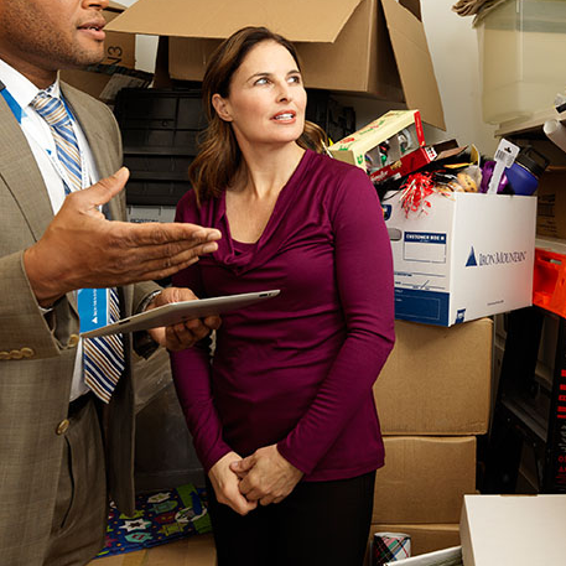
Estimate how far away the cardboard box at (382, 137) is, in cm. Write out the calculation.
Endpoints: (334, 158), (417, 110)
Physical size: about 25.7 cm
Size in the image = sqrt((417 - 334)^2 + (158 - 110)^2) = 96 px
Focal length: about 680 px
Distance = focal length * physical size / size in the image = 680 * 25.7 / 96 = 182.0 cm
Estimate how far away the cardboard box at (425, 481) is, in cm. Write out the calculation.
Endpoints: (376, 481), (476, 481)
Physical size: about 26.6 cm
Size in the image = 476 - 376 = 100 px
Distance = focal length * physical size / size in the image = 680 * 26.6 / 100 = 180.9 cm
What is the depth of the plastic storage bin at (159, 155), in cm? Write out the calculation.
Endpoints: (159, 88), (159, 206)
Physical size: about 37.6 cm
Size in the image = 206 - 88 = 118 px
Distance = focal length * physical size / size in the image = 680 * 37.6 / 118 = 216.7 cm
